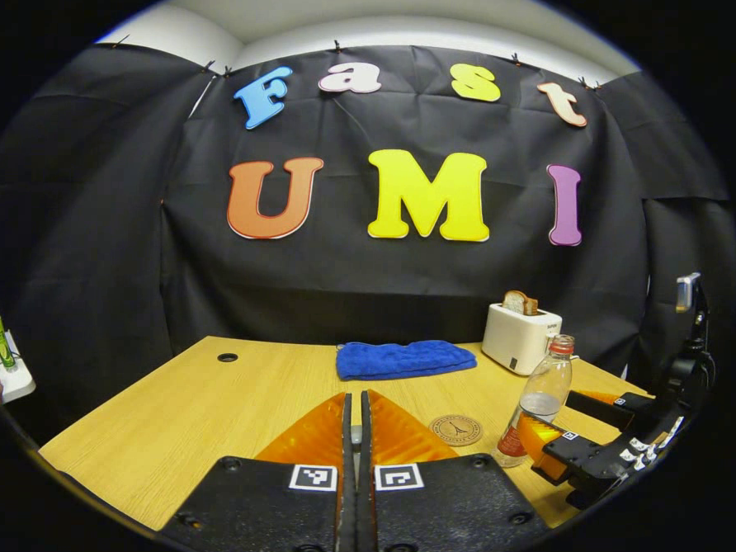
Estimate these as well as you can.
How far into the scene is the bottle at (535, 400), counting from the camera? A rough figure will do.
Approximately 0.20 m.
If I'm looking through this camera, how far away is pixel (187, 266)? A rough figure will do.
Approximately 0.69 m.
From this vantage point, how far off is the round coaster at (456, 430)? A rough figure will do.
Approximately 0.32 m.
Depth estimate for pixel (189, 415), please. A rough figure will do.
Approximately 0.29 m.
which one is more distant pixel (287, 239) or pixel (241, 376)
Pixel (287, 239).
